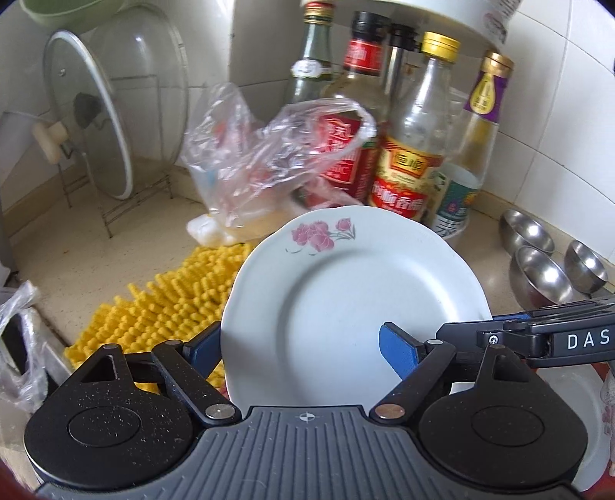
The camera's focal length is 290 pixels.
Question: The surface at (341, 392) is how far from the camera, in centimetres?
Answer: 13.6 cm

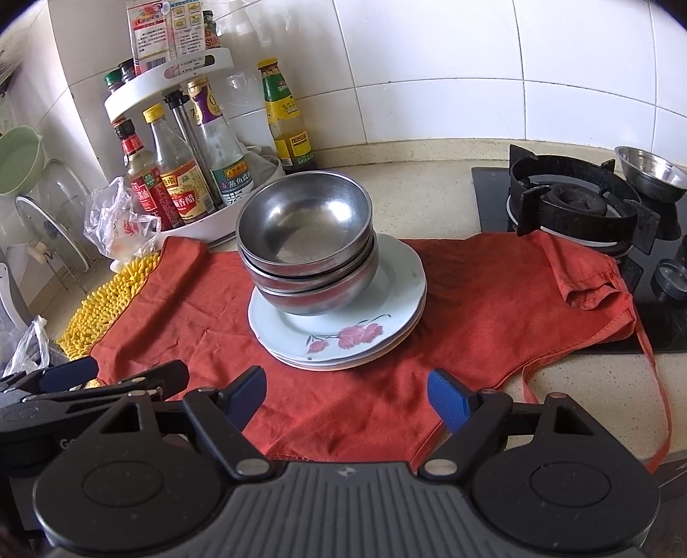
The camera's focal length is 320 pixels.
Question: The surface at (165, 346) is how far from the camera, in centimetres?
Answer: 35.0 cm

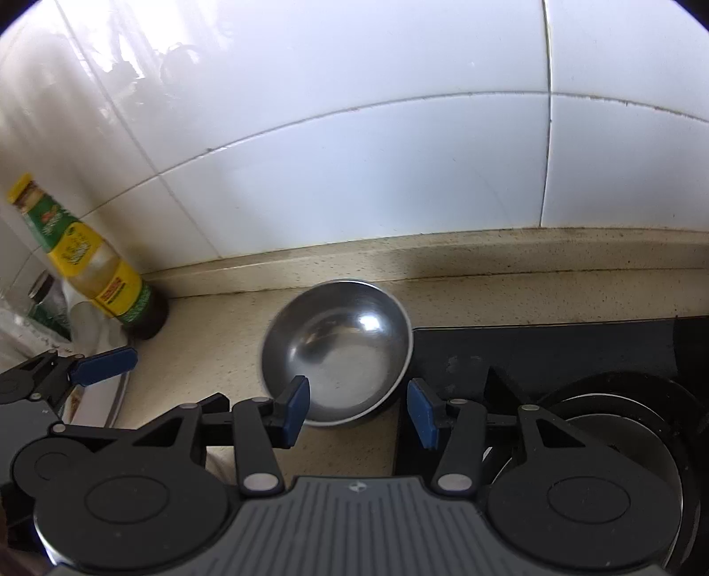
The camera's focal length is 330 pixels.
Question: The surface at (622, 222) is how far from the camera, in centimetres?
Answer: 21.9 cm

